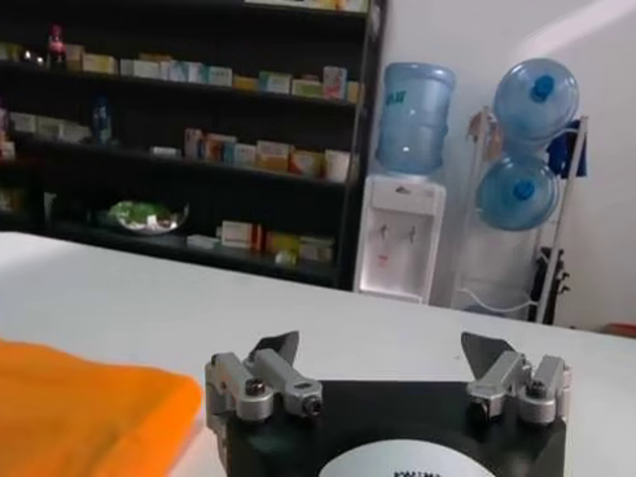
Of the surface at (55, 77) and the surface at (483, 241), nearest the camera position is the surface at (483, 241).
Of the surface at (341, 201) and the surface at (631, 416), nearest the camera position is the surface at (631, 416).
Of the surface at (236, 217) and the surface at (214, 280), nearest the camera position is the surface at (214, 280).
The camera sees the surface at (271, 284) at a depth of 0.70 m.
The 3D distance between the surface at (55, 77) and the surface at (271, 284) comes to 2.10 m.
The vector from the surface at (483, 241) to the surface at (214, 280) has a length of 1.45 m.
